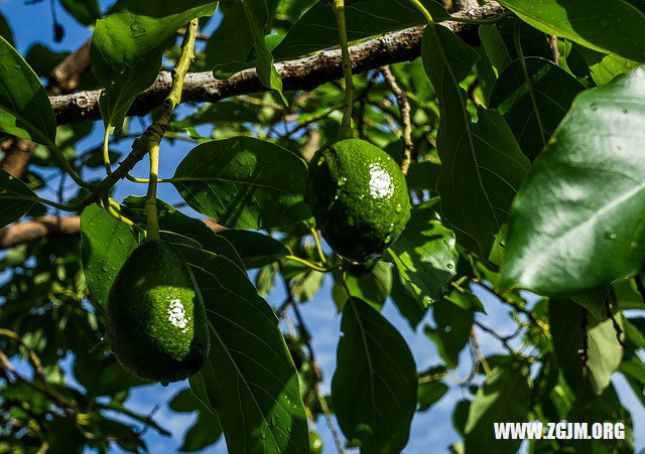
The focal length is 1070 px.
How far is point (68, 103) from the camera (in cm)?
96.1
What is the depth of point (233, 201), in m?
0.852
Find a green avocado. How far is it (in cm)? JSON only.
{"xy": [157, 316], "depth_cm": 68.3}
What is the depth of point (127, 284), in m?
0.698
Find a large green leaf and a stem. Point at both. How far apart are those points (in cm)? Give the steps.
Large green leaf: pixel (470, 147), depth ~ 80.9 cm
Stem: pixel (153, 196), depth ~ 74.4 cm
Offset in the image plane ~ 23.2 cm
Depth offset = 80.9 - 74.4 = 6.5 cm
Straight-line distance = sqrt(offset in the image plane**2 + depth offset**2) = sqrt(23.2**2 + 6.5**2) = 24.1 cm
